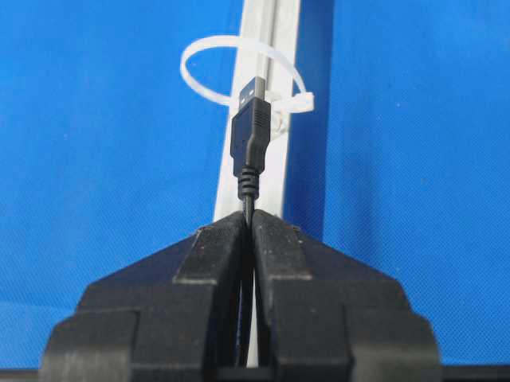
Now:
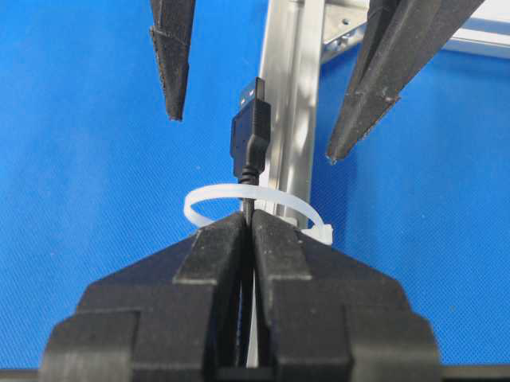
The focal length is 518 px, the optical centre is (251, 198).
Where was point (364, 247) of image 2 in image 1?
[346, 130]
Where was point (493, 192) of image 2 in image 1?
[462, 85]
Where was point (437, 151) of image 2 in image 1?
[412, 51]
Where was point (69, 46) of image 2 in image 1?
out of view
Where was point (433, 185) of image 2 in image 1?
[408, 80]
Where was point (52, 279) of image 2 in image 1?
[69, 156]
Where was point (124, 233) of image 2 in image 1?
[132, 119]
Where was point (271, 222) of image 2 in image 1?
on the gripper
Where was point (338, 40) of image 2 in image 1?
out of view
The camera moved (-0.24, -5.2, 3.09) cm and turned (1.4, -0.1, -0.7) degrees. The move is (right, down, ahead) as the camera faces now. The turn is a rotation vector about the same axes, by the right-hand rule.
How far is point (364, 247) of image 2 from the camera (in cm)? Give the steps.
Same point in image 1: (346, 130)
Lens distortion: small
Corrected for the turn = (346, 130) rotated by (-1.4, 0.1, 0.7) degrees = (347, 144)
Disparity in y = 144 - 247 = -103 px
Pixels from centre = 144 - 198 = -54 px
Depth = (focal length × move down - pixels from centre × move ahead) / disparity = (518 × (-5.2) - (-54) × 3.09) / (-103) = (-2693.6 - (-166.86)) / (-103) = -2526.74 / (-103) = 24.5 cm
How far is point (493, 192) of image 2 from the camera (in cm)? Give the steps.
Same point in image 1: (462, 85)
Lens distortion: small
Corrected for the turn = (462, 85) rotated by (-1.4, 0.1, 0.7) degrees = (463, 101)
Disparity in y = 101 - 192 = -91 px
Pixels from centre = 101 - 198 = -97 px
Depth = (focal length × move down - pixels from centre × move ahead) / disparity = (518 × (-5.2) - (-97) × 3.09) / (-91) = (-2693.6 - (-299.73)) / (-91) = -2393.87 / (-91) = 26.3 cm
